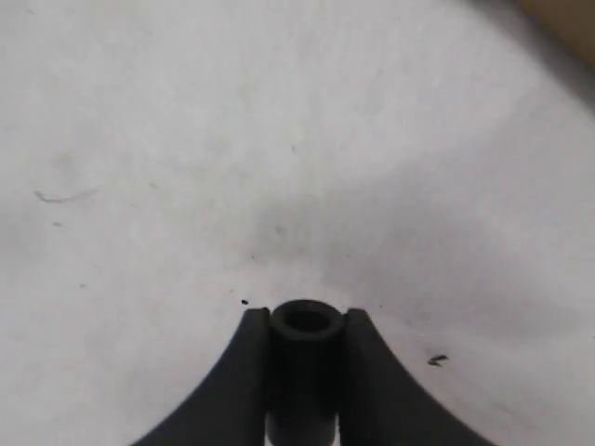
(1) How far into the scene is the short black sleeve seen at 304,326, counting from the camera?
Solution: 11.3 centimetres
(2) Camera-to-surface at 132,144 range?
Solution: 16.8 centimetres
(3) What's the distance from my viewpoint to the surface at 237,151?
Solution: 16.5 centimetres
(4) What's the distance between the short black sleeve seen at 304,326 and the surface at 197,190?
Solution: 7.8 centimetres
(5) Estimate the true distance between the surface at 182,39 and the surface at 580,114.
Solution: 13.6 centimetres
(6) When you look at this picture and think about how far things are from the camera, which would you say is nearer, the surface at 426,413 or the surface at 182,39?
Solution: The surface at 426,413
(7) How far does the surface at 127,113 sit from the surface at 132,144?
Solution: 1.1 centimetres
